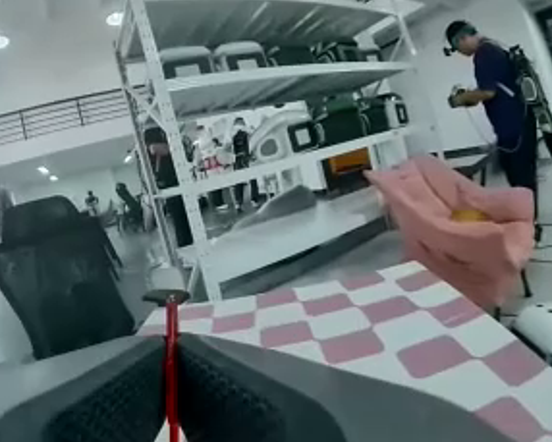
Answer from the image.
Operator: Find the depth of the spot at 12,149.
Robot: 477cm
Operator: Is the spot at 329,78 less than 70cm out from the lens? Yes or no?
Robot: no
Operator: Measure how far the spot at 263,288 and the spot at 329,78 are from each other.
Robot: 135cm
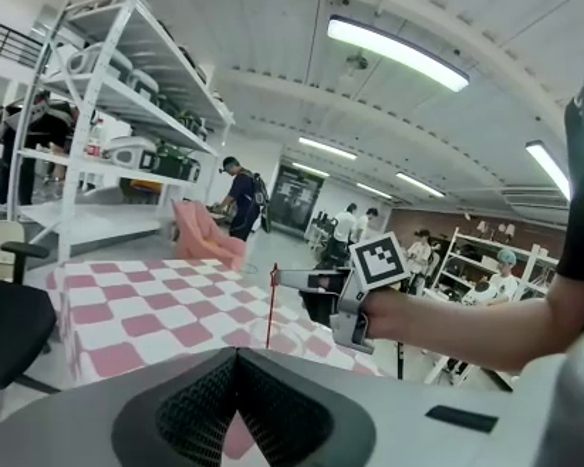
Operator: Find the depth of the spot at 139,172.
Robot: 114cm
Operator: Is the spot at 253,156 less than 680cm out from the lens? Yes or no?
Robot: yes
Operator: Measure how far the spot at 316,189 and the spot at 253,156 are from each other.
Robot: 163cm
